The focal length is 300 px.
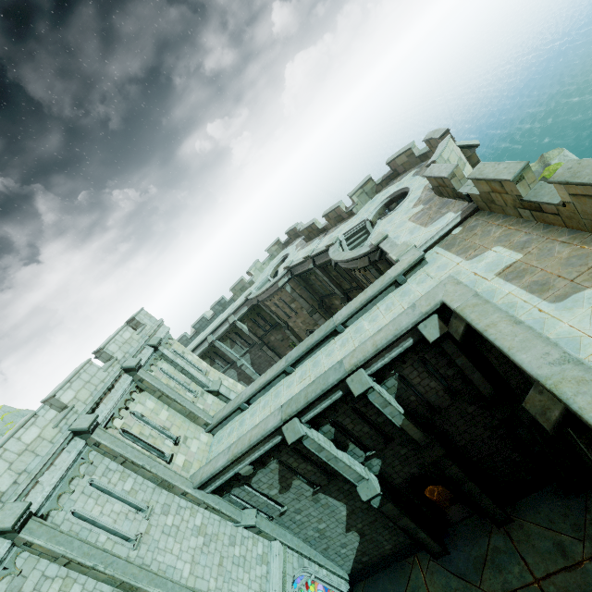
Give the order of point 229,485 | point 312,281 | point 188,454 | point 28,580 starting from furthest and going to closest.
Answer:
point 312,281 > point 188,454 > point 229,485 > point 28,580

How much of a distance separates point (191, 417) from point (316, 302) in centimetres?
1714

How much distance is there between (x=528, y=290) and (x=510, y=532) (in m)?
11.3

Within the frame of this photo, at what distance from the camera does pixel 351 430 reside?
1195 cm

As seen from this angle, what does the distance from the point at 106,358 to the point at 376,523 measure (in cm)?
1511

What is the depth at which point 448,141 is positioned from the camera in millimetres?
15625

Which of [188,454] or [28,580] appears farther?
[188,454]

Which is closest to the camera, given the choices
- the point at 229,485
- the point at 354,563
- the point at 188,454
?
the point at 229,485

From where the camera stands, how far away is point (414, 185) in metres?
18.9

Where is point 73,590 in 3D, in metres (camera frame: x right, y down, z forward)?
(-6.31, 8.36, 8.40)

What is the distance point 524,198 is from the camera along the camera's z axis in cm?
915

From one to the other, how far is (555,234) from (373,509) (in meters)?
13.3

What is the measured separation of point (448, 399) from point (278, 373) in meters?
7.29

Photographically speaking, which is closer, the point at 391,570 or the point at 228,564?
the point at 228,564

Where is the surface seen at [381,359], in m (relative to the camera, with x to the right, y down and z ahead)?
(3.00, 2.22, 10.38)

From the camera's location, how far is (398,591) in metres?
13.8

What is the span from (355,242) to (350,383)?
1354 centimetres

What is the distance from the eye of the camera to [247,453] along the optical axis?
12.0 metres

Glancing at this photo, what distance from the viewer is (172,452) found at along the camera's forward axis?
13.5 m

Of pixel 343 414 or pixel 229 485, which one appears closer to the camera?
pixel 343 414

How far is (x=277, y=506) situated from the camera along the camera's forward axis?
45.1ft

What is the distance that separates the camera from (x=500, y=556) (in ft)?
39.8

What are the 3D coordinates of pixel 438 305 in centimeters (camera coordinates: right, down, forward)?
(455, 31, 943)
